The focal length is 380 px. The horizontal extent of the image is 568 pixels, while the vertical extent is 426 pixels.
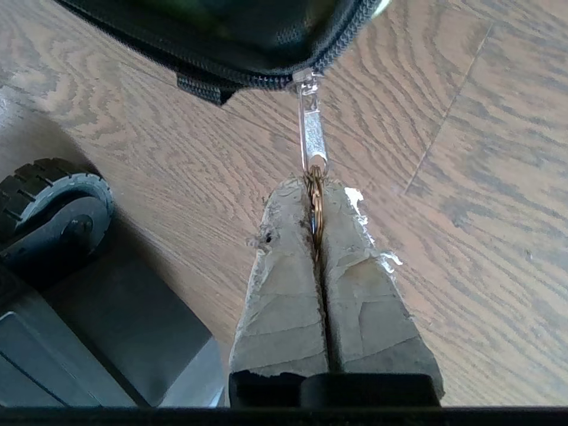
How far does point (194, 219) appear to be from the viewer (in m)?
0.463

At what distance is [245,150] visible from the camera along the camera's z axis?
0.363 m

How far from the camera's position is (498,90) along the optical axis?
0.237 m

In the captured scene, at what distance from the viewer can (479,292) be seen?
0.322 metres

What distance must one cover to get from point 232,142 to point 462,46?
20.8 centimetres

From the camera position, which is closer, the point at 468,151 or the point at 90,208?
the point at 468,151

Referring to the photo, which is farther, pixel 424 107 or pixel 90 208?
pixel 90 208

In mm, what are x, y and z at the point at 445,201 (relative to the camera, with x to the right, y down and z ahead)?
(124, -9, 293)

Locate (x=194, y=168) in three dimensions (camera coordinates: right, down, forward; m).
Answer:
(-0.096, -0.048, 0.410)

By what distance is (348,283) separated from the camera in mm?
84

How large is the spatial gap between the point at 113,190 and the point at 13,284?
0.648 feet

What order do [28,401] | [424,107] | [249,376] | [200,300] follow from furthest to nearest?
[200,300] → [28,401] → [424,107] → [249,376]

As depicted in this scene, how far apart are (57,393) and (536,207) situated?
1.358ft

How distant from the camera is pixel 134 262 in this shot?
485 mm

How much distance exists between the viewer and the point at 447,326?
360mm

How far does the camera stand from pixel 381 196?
0.319m

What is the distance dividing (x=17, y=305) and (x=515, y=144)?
0.413 m

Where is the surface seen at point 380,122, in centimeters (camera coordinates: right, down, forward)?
(7.2, -6.7, 28.5)

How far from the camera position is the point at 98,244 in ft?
1.708

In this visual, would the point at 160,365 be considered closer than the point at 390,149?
No

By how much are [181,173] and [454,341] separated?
1.083 ft

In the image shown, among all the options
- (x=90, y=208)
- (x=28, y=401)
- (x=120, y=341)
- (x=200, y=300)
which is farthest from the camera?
(x=200, y=300)

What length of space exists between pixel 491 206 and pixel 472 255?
1.93 inches
